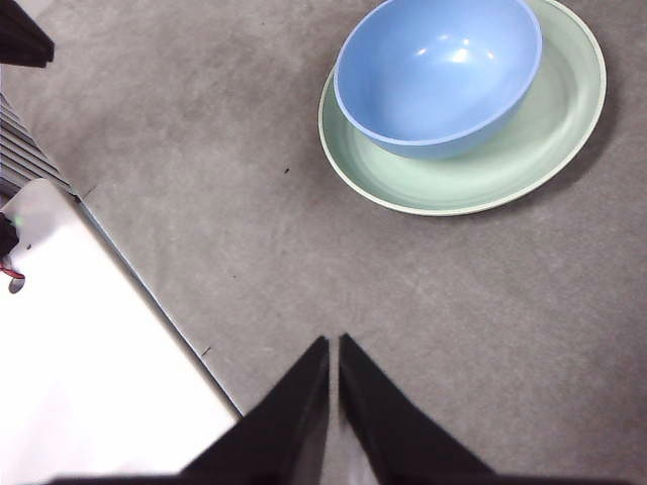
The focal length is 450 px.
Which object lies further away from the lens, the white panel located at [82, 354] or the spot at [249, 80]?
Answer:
the spot at [249, 80]
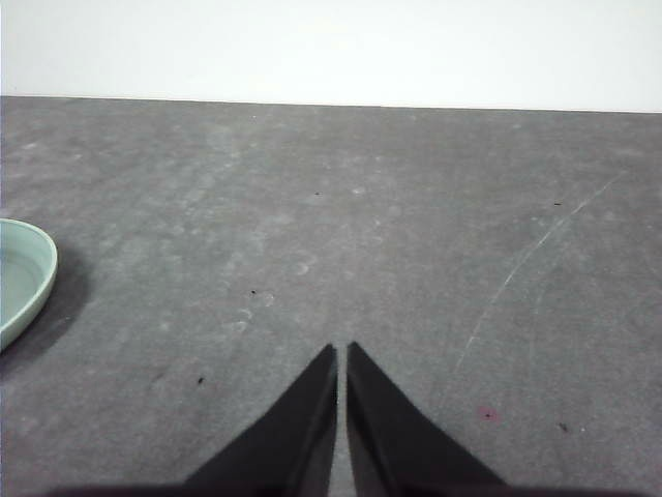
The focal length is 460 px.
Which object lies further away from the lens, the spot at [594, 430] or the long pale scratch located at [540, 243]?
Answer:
the long pale scratch located at [540, 243]
